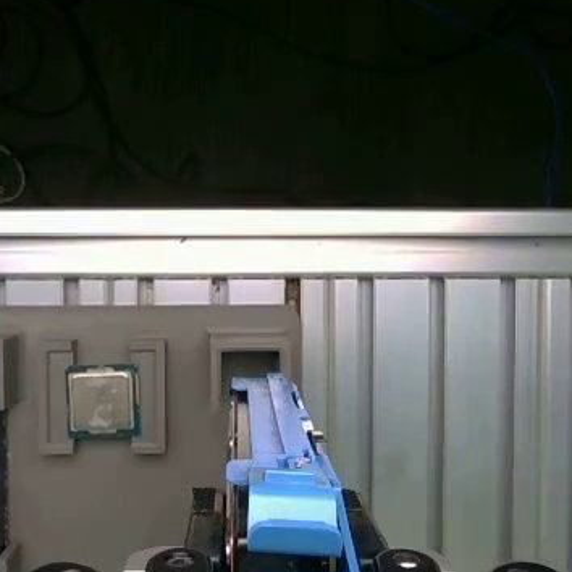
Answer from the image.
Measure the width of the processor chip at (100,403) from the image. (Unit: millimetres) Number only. 35
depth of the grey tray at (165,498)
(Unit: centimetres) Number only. 33.8
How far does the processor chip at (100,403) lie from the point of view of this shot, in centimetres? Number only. 32.5
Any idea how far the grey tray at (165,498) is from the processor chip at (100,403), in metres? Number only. 0.063
